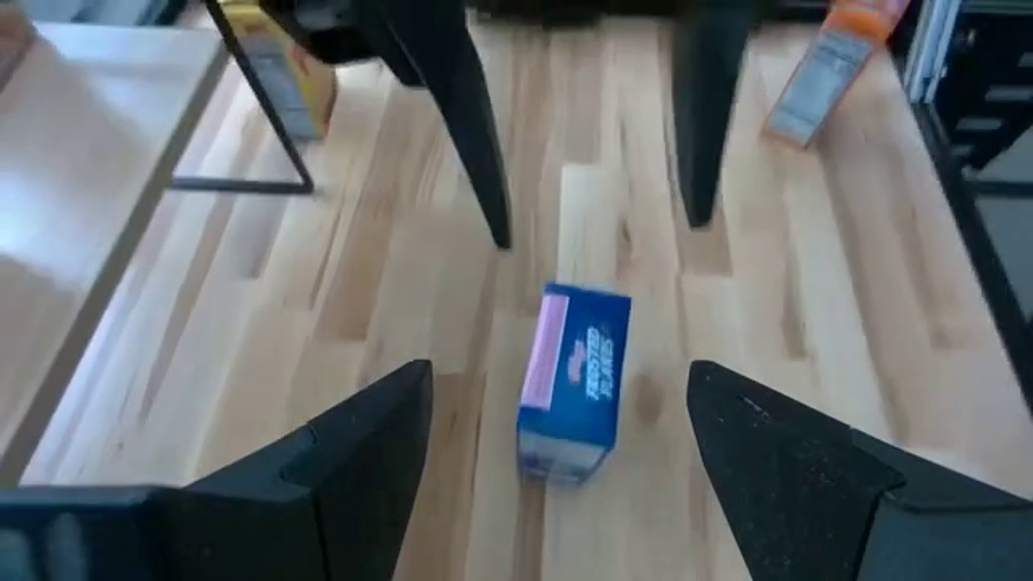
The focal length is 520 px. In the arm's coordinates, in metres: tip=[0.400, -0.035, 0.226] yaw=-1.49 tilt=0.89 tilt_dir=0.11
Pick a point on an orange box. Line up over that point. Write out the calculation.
Orange box: at (830, 71)
Going straight down, the gripper lands at: (549, 528)
Error right in the image ≈ 0.217 m
Error up in the image ≈ 0.302 m
Image right, in the arm's axes = (cos(yaw), sin(yaw)) = (cos(-1.49), sin(-1.49)) = (0.081, -0.997)
Image up, in the arm's axes = (-sin(yaw), cos(yaw)) = (0.997, 0.081)
Move = error right · image right + error up · image up = 0.217 · (0.081, -0.997) + 0.302 · (0.997, 0.081) = (0.319, -0.192) m
Target = tip + move = (0.400, -0.035) + (0.319, -0.192) = (0.719, -0.227) m
Distance to move = √(0.319² + (-0.192)²) = 0.372 m
Lined up before the move (within 0.02 m)? 0.372 ≥ 0.02, so no
